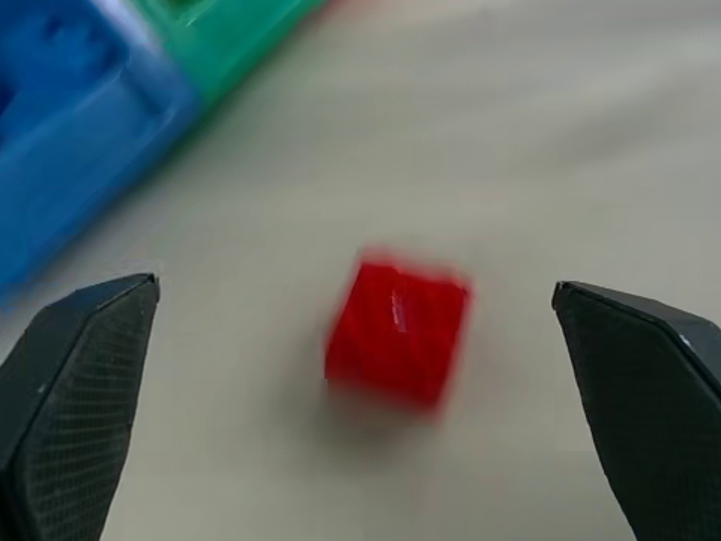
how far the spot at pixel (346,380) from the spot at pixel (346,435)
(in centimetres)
1.4 cm.
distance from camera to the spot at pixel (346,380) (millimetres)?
148 mm.
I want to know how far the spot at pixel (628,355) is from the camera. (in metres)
0.083 m.
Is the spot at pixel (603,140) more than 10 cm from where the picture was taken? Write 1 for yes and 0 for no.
1
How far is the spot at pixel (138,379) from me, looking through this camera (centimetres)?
8.8 cm.
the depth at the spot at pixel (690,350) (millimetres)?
73 mm.
